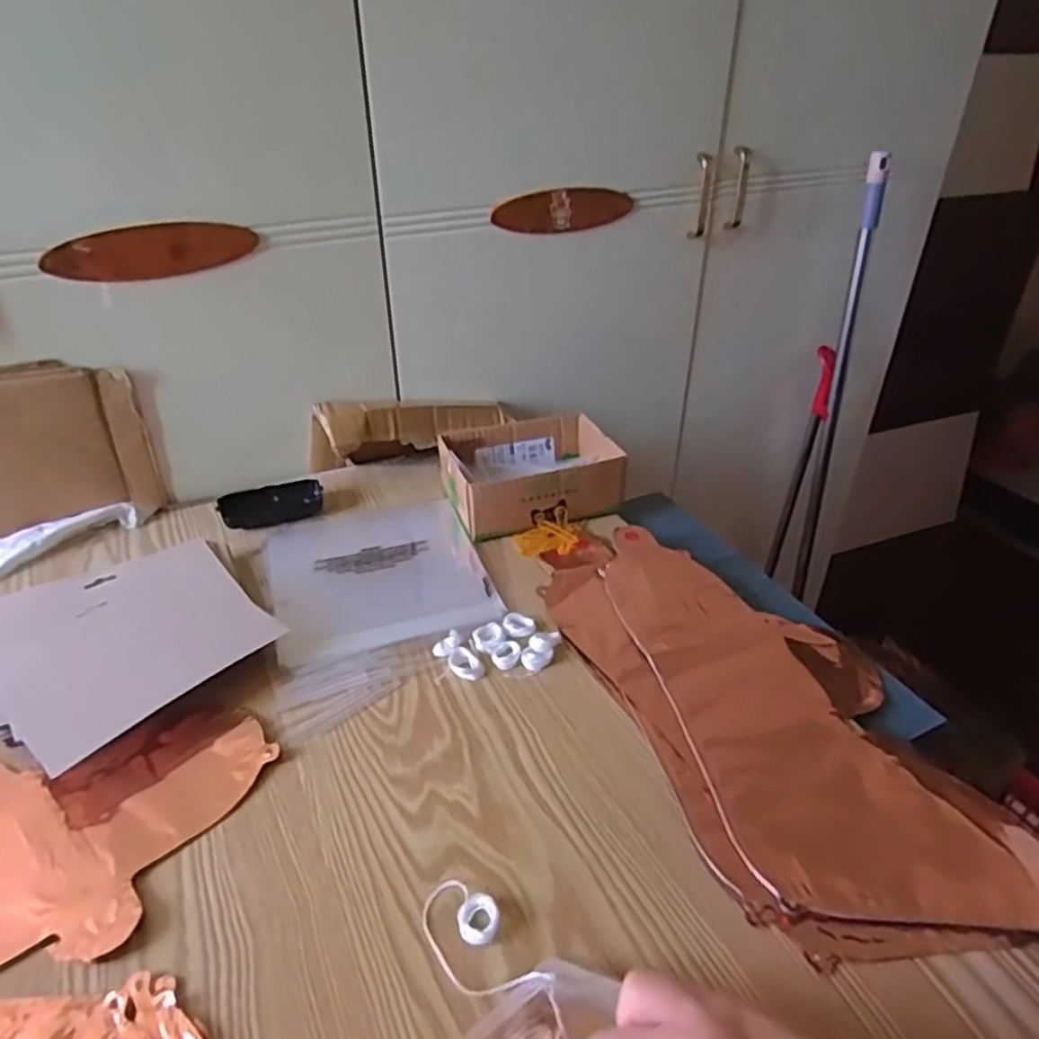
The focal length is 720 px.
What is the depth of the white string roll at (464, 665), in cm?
60.0
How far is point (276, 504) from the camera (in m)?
0.78
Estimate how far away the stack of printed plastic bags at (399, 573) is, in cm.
70.6
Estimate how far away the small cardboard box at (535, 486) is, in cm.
80.3
